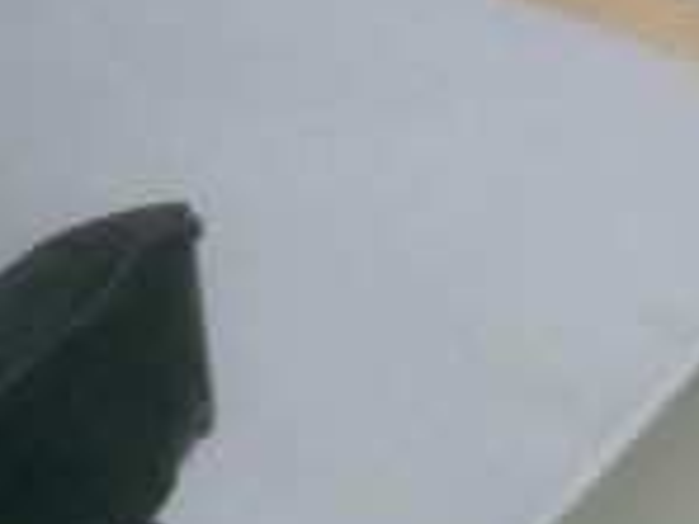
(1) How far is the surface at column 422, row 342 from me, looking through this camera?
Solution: About 32.8 cm from the camera.
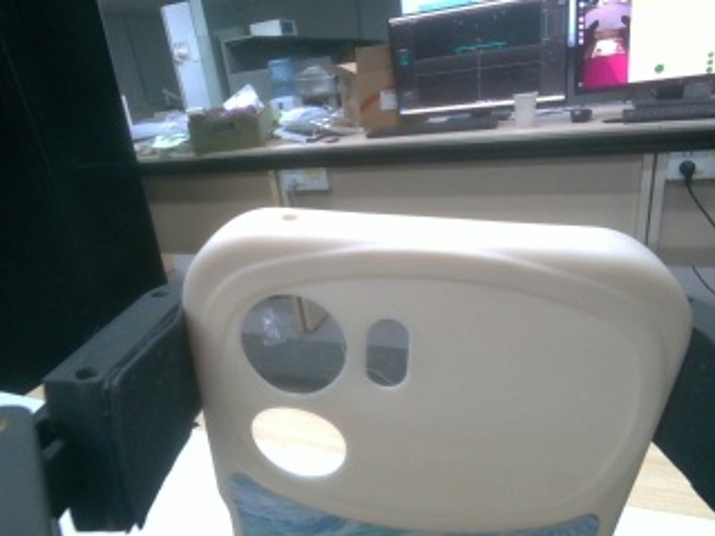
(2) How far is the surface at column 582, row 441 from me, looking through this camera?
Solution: About 7.8 cm from the camera.
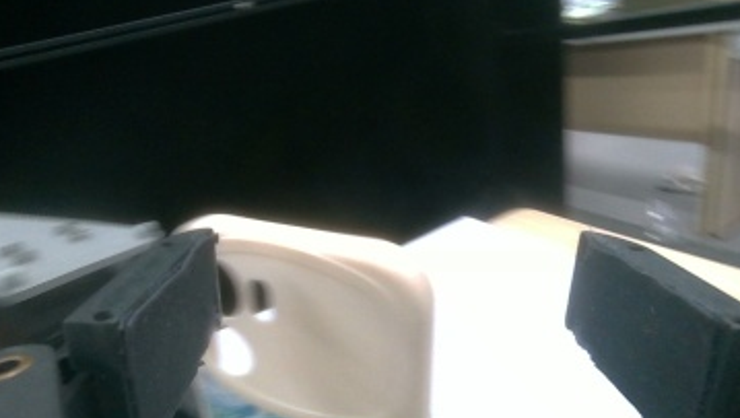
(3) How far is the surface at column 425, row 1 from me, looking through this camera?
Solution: About 136.8 cm from the camera.
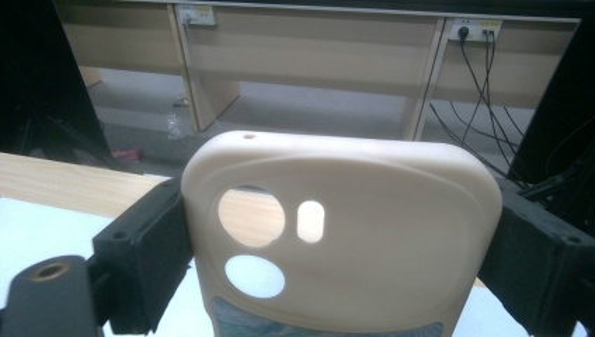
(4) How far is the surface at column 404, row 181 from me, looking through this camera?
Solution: About 7.1 cm from the camera.
